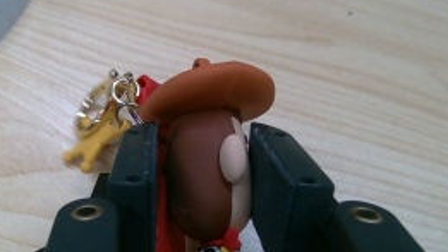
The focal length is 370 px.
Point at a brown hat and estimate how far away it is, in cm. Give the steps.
Location: (230, 86)
Edge pixels: (157, 90), (273, 90)
Size in pixels = 273 - 157 = 116 px
Real size: about 3.1 cm
Depth = focal length * real size / size in pixels = 370 * 3.1 / 116 = 9.9 cm
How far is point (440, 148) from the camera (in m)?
0.14
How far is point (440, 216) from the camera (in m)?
0.13
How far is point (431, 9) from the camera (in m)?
0.18
